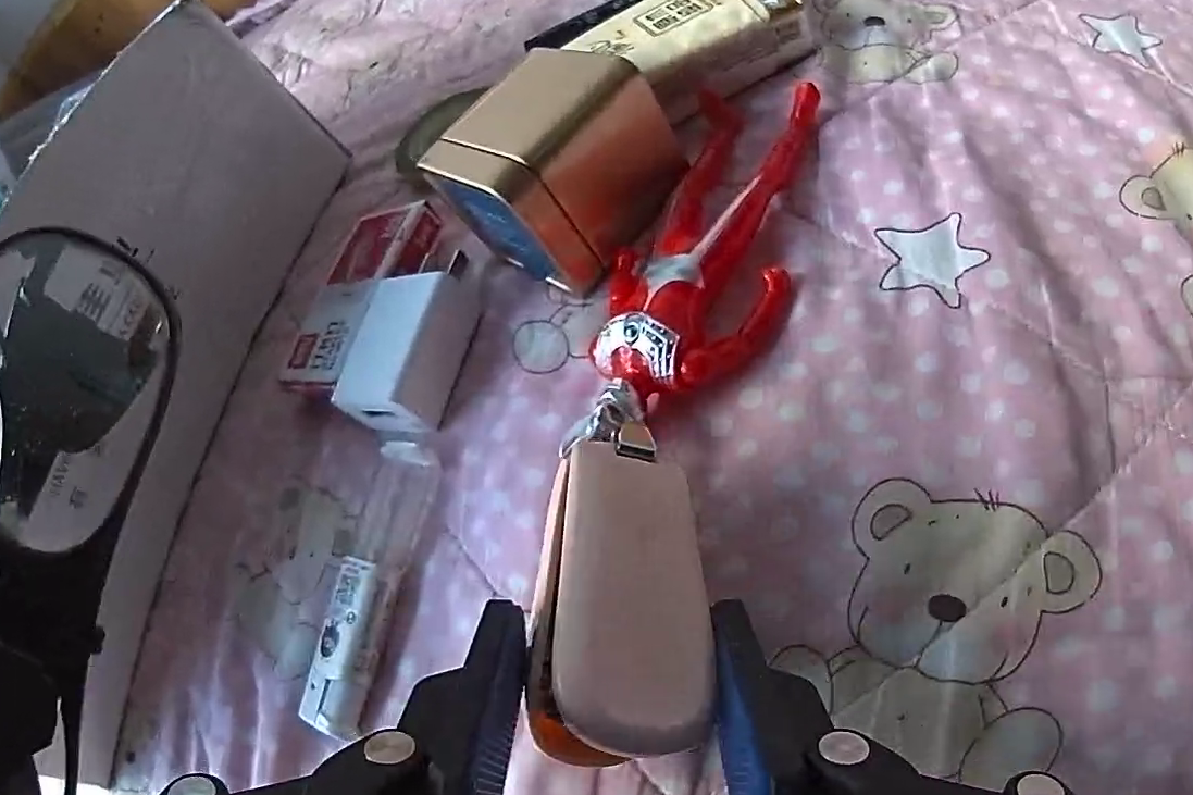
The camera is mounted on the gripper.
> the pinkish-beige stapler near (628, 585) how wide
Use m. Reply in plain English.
The span of the pinkish-beige stapler near (628, 585) from edge to edge is 0.029 meters.
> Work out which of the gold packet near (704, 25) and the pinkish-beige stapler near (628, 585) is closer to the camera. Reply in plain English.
Of the pinkish-beige stapler near (628, 585) and the gold packet near (704, 25), the one nearer the lens is the pinkish-beige stapler.
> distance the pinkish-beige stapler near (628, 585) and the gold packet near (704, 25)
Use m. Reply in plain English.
The real-world distance between the pinkish-beige stapler near (628, 585) and the gold packet near (704, 25) is approximately 0.169 meters.
